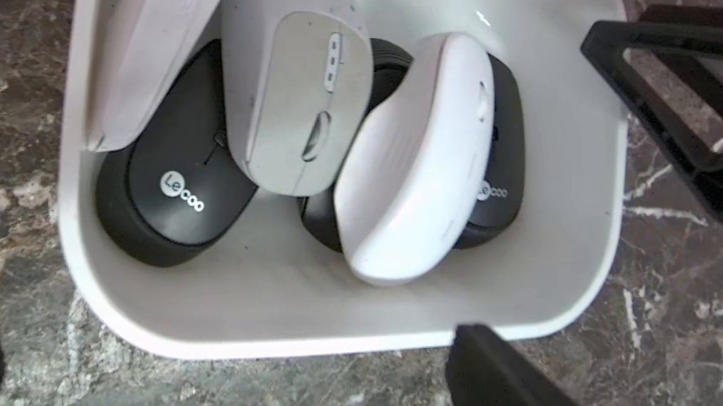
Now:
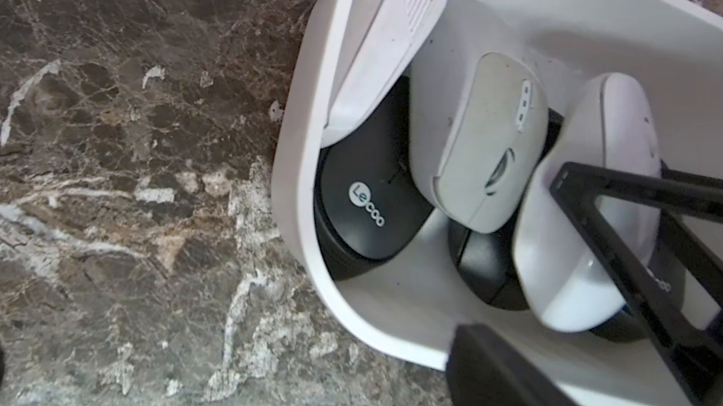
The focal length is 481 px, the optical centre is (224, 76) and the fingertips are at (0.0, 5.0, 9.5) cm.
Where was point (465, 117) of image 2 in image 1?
[267, 94]
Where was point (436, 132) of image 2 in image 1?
[242, 112]
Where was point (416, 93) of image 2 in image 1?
[227, 63]
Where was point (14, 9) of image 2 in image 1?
out of view
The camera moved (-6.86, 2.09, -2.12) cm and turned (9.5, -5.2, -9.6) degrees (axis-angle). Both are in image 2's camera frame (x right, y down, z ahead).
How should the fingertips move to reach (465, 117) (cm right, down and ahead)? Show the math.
In image 1: (267, 94)
Lens distortion: small
With the camera's turn undone = (267, 94) rotated by (-9.5, 5.2, 9.6) degrees = (302, 186)
Parallax in x = 302 − 465 = -163 px
Pixels from centre = 302 − 224 = 78 px
Depth = (focal length × move right − pixels from centre × move ahead) ÷ parallax = (481 × (-6.86) − 78 × (-2.12)) ÷ (-163) = (-3299.66 − (-165.36)) ÷ (-163) = -3134.3 ÷ (-163) = 19.2 cm
Right of the camera = (x − centre x) × depth ÷ focal length = (465 − 224) × 19.2 ÷ 481 = 9.6 cm
Down from the camera = (y − centre y) × depth ÷ focal length = (117 − 76) × 19.2 ÷ 481 = 1.6 cm
Offset = (right, down, depth) − fingertips = (9.6, 1.6, 19.2) − (0.0, 5.0, 9.5) = (9.6, -3.4, 9.7) cm
Would closing now pinch that exact spot? no
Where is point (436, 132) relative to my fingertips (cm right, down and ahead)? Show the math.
In image 1: (242, 112)
Lens distortion: small
With the camera's turn undone = (242, 112) rotated by (-9.5, 5.2, 9.6) degrees = (274, 201)
Parallax in x = 274 − 436 = -162 px
Pixels from centre = 274 − 224 = 50 px
Depth = (focal length × move right − pixels from centre × move ahead) ÷ parallax = (481 × (-6.86) − 50 × (-2.12)) ÷ (-162) = (-3299.66 − (-106)) ÷ (-162) = -3193.66 ÷ (-162) = 19.7 cm
Right of the camera ≈ 8.7 cm
Down from the camera ≈ 2.1 cm
Offset = (right, down, depth) − fingertips = (8.7, 2.1, 19.7) − (0.0, 5.0, 9.5) = (8.7, -2.9, 10.2) cm
Would closing now pinch that exact spot? no
